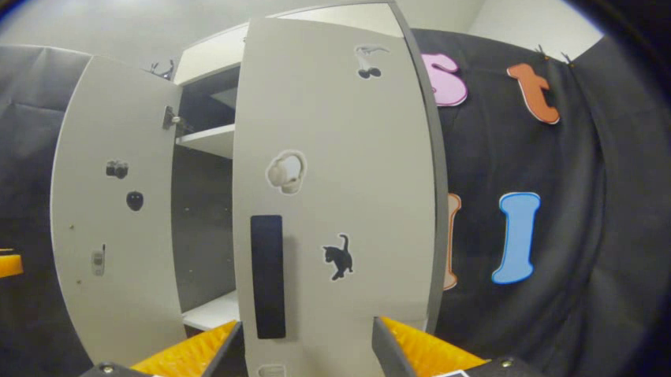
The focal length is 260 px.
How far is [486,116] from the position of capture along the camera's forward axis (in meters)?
0.660

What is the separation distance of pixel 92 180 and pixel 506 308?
3.631 ft

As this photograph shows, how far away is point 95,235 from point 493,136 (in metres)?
0.972

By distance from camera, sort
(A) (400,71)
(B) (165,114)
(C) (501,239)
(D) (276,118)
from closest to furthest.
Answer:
(D) (276,118) < (A) (400,71) < (B) (165,114) < (C) (501,239)

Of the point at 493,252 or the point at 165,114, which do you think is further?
the point at 493,252

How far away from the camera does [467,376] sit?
0.060m

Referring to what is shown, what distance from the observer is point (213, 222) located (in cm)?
57.7

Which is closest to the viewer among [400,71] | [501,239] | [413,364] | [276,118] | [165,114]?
[413,364]

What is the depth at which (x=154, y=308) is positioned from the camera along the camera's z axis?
0.336m

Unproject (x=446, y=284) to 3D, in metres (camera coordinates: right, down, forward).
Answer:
(0.344, 0.311, 0.657)

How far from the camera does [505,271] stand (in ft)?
2.042

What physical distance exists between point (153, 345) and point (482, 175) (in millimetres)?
945

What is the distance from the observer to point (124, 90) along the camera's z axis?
30.2 centimetres

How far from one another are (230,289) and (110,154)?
0.525 meters

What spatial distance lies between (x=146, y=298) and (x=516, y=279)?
0.984 m

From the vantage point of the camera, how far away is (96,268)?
9.21 inches

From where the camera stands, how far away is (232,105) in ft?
2.166

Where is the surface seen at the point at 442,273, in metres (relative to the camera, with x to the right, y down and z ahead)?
(0.161, 0.134, 0.328)

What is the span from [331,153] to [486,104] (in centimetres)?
67.1

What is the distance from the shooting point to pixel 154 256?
368mm

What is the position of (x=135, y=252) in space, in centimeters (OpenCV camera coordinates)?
(-34.7, 11.6, 32.5)

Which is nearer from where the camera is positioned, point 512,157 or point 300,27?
point 300,27

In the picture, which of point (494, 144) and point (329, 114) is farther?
point (494, 144)
